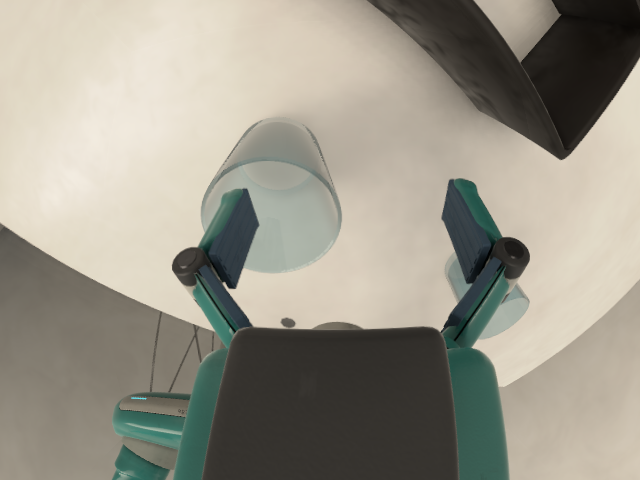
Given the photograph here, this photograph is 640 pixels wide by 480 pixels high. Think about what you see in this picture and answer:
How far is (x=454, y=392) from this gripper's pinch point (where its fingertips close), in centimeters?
10.3

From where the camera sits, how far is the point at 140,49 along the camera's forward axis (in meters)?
0.14

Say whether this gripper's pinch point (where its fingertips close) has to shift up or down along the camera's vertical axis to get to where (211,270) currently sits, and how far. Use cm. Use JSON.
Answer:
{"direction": "down", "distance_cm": 3.1}

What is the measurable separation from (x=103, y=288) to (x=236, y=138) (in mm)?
1793

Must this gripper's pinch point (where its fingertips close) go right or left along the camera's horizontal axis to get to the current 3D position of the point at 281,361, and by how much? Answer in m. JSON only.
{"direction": "left", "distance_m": 0.019}

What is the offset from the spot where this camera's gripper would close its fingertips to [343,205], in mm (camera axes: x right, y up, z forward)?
(7, 12, 117)

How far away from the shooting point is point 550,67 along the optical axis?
0.443 ft

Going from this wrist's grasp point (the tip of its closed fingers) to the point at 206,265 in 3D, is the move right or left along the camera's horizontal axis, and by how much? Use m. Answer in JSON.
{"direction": "left", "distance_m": 0.056}

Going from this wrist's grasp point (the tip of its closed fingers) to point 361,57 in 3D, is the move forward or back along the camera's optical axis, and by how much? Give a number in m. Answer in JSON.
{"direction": "forward", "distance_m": 0.035}

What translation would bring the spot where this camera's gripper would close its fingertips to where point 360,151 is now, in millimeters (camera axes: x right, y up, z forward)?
(19, 53, 85)

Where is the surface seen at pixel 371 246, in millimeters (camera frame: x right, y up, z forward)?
(54, -7, 287)

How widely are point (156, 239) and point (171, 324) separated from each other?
1613mm

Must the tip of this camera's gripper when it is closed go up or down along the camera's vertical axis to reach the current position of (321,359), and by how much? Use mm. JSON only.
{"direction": "down", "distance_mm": 35}

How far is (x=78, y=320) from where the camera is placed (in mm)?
1131

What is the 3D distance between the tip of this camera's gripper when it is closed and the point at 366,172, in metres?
0.11

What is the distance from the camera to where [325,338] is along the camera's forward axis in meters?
0.04

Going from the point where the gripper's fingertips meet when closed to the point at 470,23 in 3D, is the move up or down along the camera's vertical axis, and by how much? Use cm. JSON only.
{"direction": "up", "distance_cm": 7.4}

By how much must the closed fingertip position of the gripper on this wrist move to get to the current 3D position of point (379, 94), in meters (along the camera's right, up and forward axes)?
(0.031, 0.091, 0.054)

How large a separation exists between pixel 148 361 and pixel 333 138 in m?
1.67

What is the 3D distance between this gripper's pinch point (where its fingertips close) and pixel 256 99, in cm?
11.6
